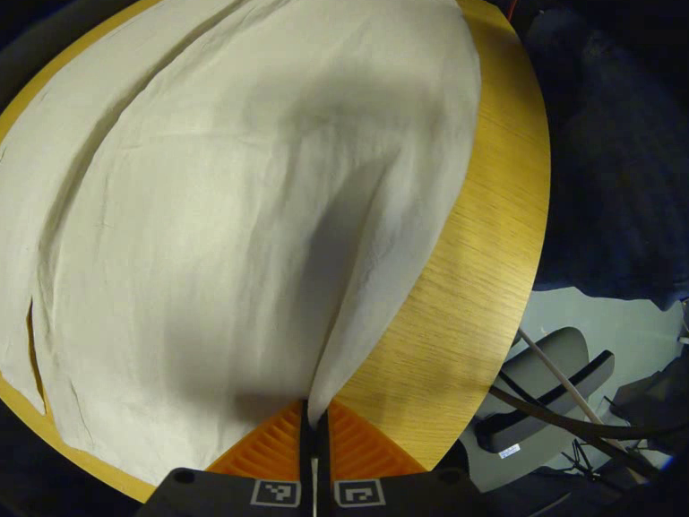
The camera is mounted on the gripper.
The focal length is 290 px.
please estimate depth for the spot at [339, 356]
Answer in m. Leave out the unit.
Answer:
0.142
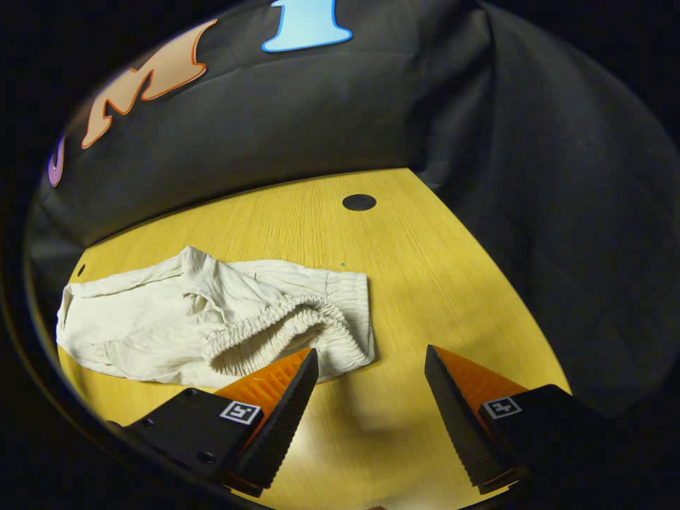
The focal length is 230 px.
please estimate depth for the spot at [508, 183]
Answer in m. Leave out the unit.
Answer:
0.403
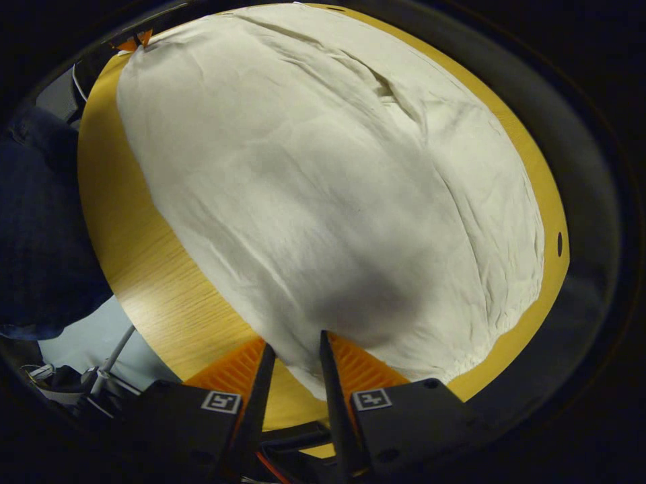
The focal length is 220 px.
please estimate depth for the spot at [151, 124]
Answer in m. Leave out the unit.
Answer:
0.105
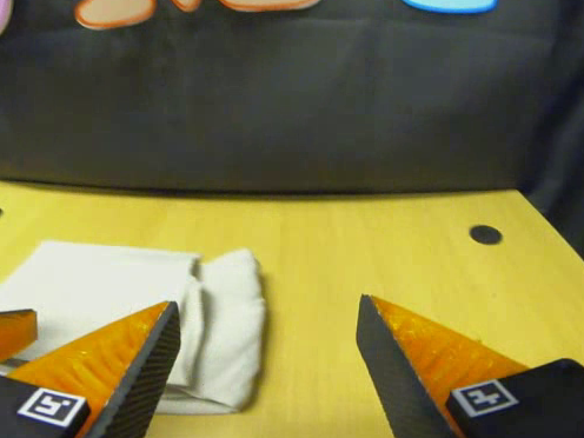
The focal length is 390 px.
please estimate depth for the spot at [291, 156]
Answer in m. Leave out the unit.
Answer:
0.556
